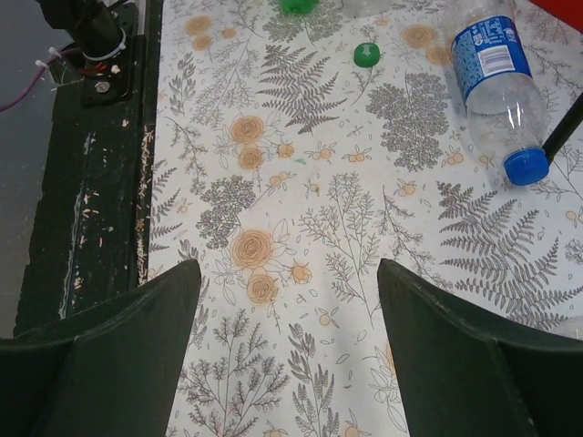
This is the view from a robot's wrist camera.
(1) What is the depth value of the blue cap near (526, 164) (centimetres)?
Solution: 29.1 cm.
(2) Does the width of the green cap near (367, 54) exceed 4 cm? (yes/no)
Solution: No.
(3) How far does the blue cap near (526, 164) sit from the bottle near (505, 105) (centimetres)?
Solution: 5.9 cm.
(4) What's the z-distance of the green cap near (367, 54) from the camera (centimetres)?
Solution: 41.3 cm.
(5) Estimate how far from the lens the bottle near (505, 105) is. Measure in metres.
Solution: 0.310 m.
